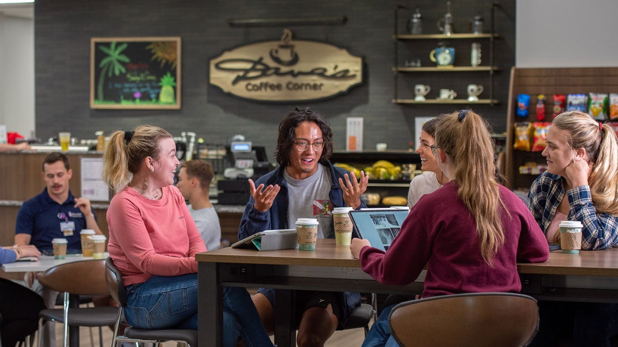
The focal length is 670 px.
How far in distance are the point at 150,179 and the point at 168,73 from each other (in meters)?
5.59

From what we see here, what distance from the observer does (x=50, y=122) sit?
8.57 metres

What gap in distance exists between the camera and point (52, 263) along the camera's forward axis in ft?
11.2

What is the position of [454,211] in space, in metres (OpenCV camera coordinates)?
(0.44, 0.12, 2.03)

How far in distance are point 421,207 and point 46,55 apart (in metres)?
7.69

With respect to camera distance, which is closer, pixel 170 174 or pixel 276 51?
pixel 170 174

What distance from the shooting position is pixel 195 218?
4.34 metres

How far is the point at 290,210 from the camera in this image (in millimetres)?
3195

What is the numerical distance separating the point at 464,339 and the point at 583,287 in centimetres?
64

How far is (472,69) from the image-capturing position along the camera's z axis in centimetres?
720

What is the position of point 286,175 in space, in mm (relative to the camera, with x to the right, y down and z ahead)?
(-112, 12, 3270)

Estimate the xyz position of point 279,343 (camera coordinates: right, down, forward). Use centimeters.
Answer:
(-13, 76, 298)

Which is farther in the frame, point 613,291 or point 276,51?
point 276,51

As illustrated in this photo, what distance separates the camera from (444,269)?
6.71 ft

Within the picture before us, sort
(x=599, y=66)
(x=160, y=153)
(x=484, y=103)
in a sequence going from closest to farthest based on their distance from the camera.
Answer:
(x=160, y=153) < (x=599, y=66) < (x=484, y=103)

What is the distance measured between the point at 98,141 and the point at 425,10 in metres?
3.81

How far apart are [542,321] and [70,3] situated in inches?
299

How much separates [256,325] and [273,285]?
12.8 inches

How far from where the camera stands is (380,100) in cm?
767

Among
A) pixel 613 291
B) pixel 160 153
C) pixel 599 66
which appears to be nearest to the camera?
pixel 613 291

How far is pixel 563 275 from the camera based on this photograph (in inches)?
91.4

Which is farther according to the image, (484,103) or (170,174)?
(484,103)

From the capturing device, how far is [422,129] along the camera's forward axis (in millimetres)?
3459
